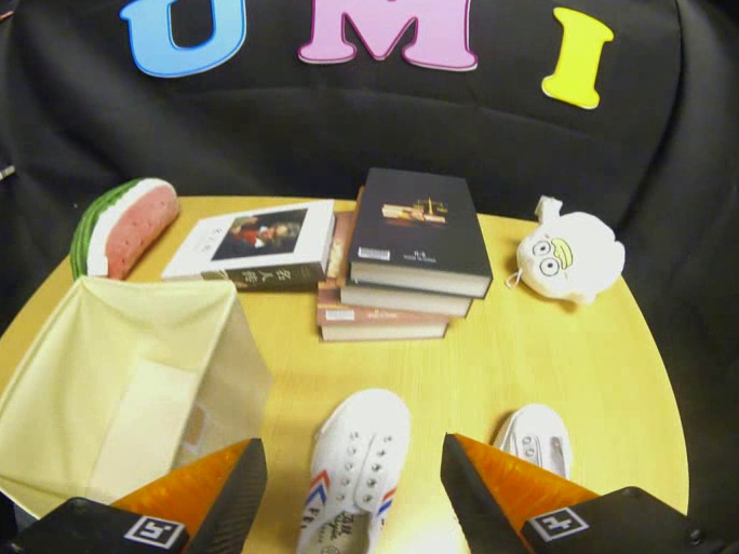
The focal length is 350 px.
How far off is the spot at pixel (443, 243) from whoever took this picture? approximately 42.4 cm
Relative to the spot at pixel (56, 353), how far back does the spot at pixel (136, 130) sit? approximately 38.5 cm
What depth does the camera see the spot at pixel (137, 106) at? approximately 59.8 cm
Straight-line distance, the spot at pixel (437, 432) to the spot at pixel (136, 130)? approximately 91.7 cm
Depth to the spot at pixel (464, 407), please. approximately 37.2 cm
